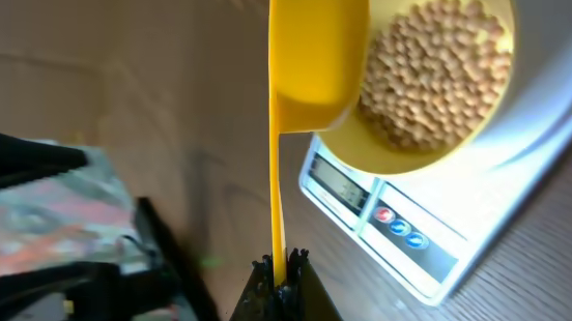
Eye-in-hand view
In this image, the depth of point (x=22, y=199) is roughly 86.8 centimetres.
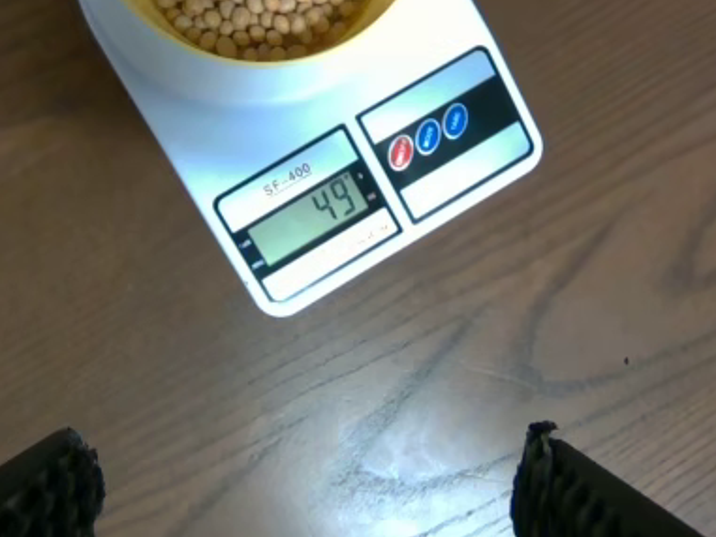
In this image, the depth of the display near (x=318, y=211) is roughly 27.0 centimetres.
